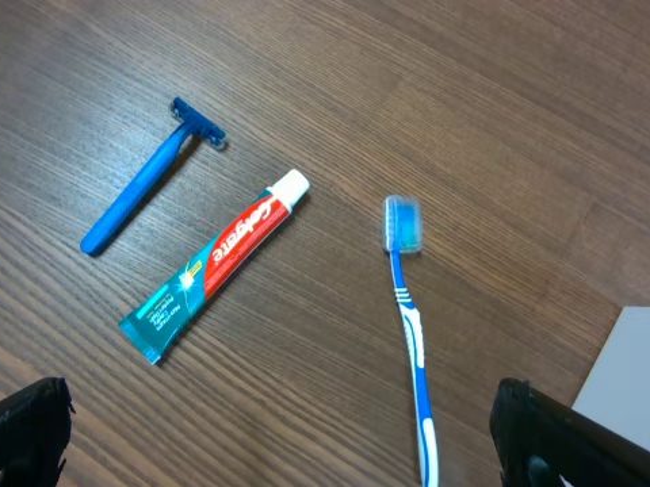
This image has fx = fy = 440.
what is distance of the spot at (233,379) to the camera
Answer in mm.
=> around 266 mm
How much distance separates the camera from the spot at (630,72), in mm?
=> around 353 mm
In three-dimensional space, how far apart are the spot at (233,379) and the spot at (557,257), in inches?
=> around 9.2 in
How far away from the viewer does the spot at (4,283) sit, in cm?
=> around 24.9 cm
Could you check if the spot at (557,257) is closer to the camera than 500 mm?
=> yes
